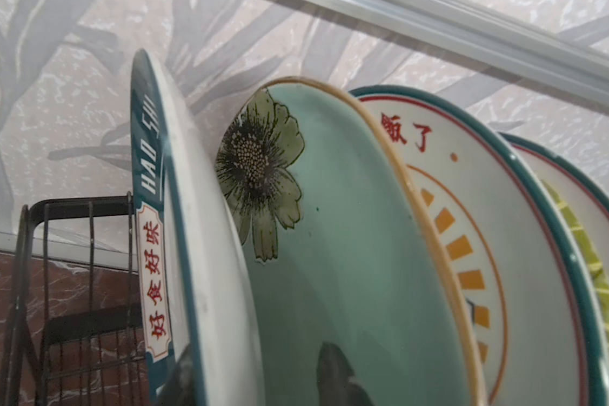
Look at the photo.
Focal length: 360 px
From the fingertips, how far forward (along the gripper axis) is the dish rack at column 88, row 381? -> 0.171 m
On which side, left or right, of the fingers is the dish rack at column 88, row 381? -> left
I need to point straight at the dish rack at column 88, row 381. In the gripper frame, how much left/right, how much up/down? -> left: 0.176 m, down: 0.276 m
